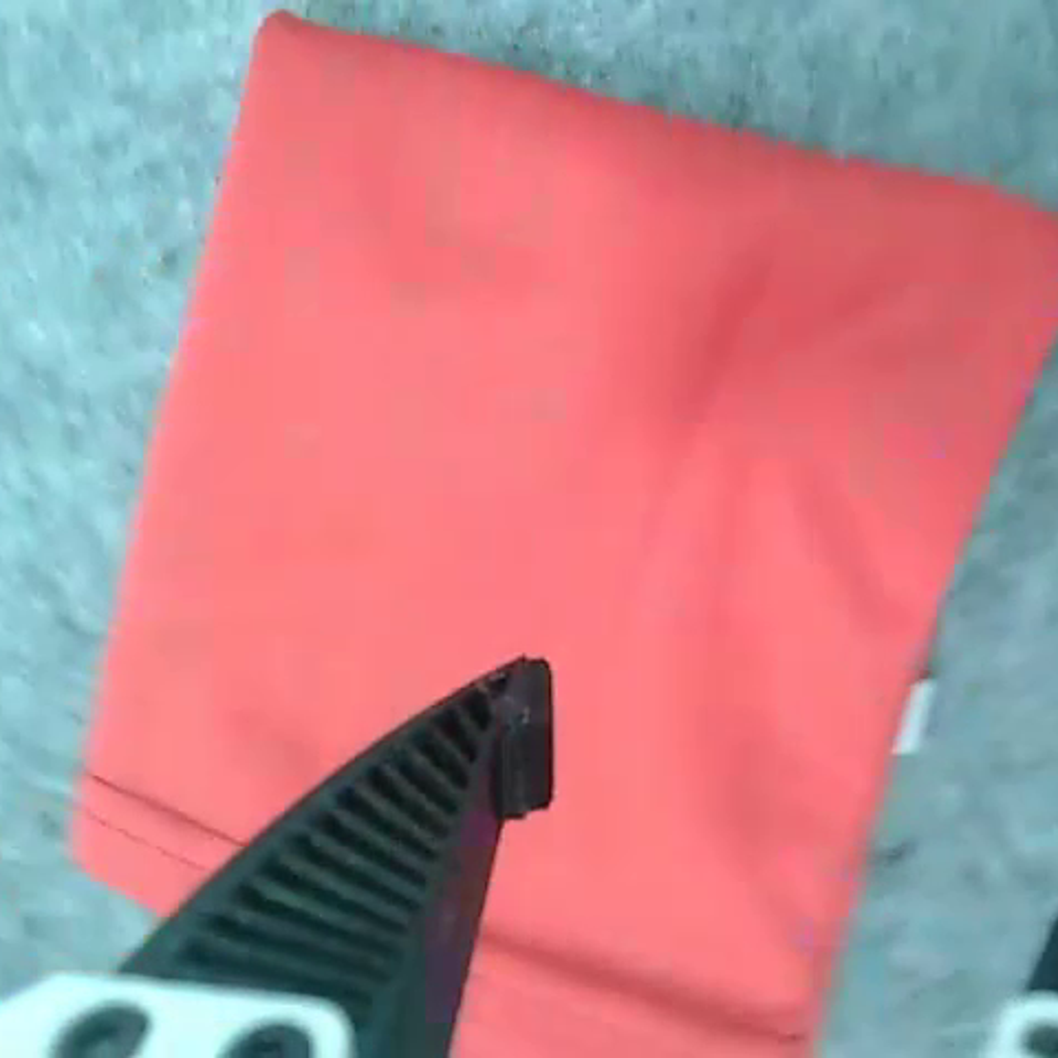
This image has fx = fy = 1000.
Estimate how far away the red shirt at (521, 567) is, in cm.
20.2
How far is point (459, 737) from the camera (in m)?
0.115
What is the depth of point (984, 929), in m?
0.199
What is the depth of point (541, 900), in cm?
21.7
